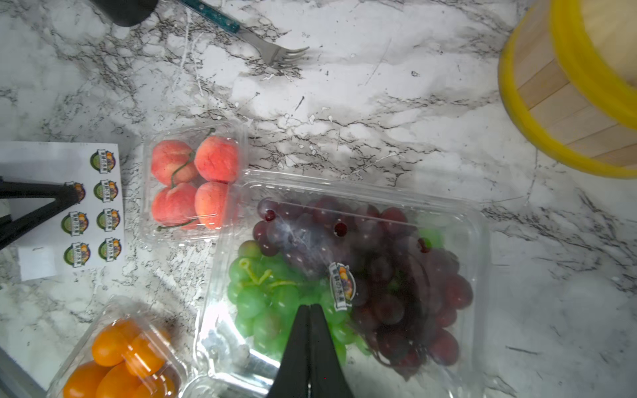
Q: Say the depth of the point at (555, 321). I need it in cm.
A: 17.1
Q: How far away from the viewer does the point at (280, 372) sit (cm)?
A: 6.2
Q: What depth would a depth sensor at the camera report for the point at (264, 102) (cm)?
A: 24.4
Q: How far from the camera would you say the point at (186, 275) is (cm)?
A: 22.5
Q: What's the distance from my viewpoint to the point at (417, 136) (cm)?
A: 21.2
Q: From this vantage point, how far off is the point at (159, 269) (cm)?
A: 23.1
